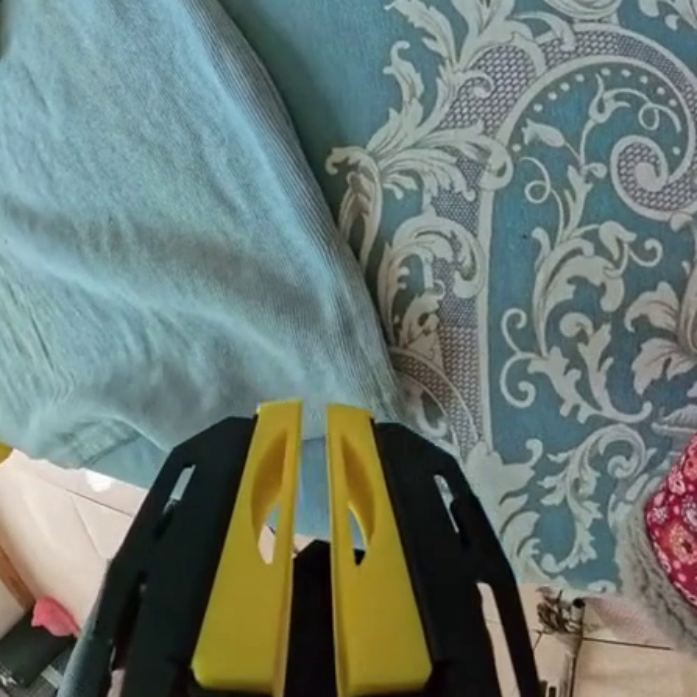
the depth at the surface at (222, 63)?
Roughly 25.3 centimetres from the viewpoint.
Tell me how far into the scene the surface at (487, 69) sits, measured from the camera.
The surface at (487, 69) sits about 21.8 centimetres away.
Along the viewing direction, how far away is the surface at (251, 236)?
It's about 30.0 centimetres away.
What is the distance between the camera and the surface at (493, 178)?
It's about 23.9 centimetres away.
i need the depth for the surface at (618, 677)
Roughly 112.0 centimetres.
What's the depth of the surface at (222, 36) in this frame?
Around 24.9 centimetres.
